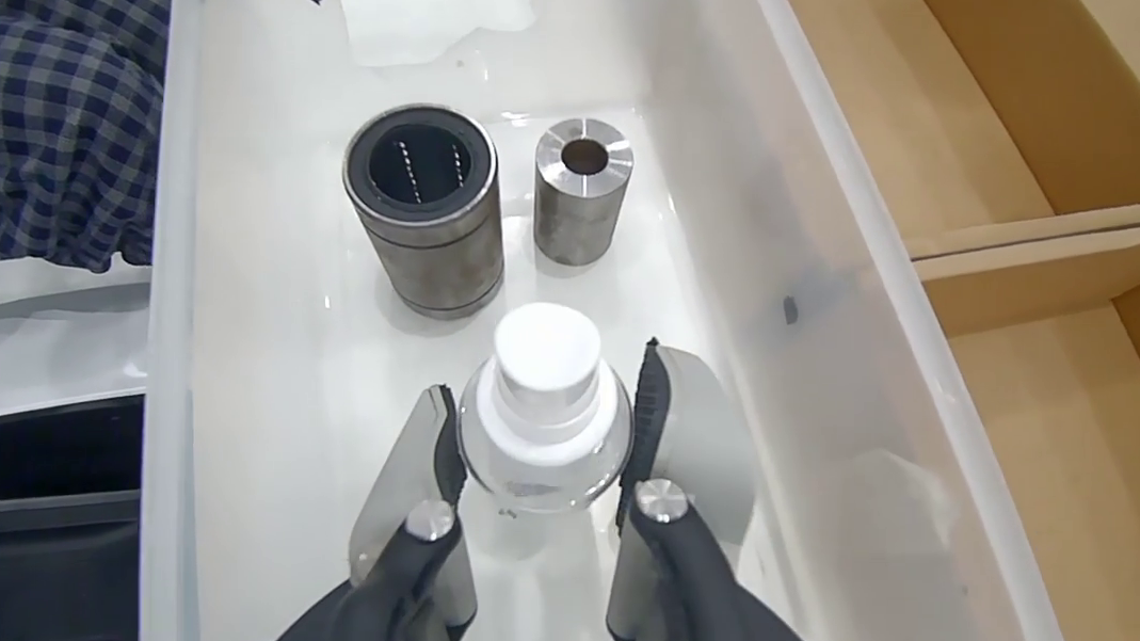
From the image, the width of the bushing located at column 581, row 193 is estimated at 3.5 cm.
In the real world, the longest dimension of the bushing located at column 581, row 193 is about 6.1 cm.
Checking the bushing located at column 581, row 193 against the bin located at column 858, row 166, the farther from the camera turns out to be the bushing.
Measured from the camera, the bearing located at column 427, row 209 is 16.3 cm away.
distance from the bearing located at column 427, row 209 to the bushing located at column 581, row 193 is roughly 6.0 cm
